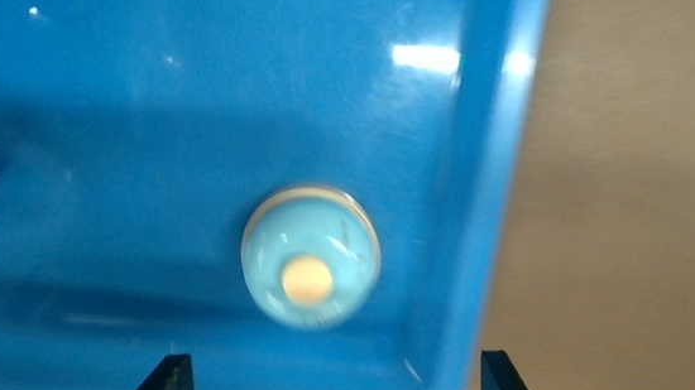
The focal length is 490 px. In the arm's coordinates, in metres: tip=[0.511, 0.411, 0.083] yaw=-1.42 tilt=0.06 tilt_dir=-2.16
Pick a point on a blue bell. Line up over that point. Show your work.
Blue bell: pixel (310, 256)
Where the gripper would land: (338, 304)
Error right in the image ≈ -0.012 m
Error up in the image ≈ 0.023 m
Image right, in the arm's axes = (cos(yaw), sin(yaw)) = (cos(-1.42), sin(-1.42)) = (0.150, -0.989)
Image up, in the arm's axes = (-sin(yaw), cos(yaw)) = (0.989, 0.150)
Move = error right × image right + error up × image up = -0.012 × (0.150, -0.989) + 0.023 × (0.989, 0.150) = (0.021, 0.015) m
New position = tip + move = (0.511, 0.411) + (0.021, 0.015) = (0.532, 0.426) m
Distance to move = √(0.021² + 0.015²) = 0.026 m
Lined up already (within 0.02 m)? 0.026 ≥ 0.02, so no
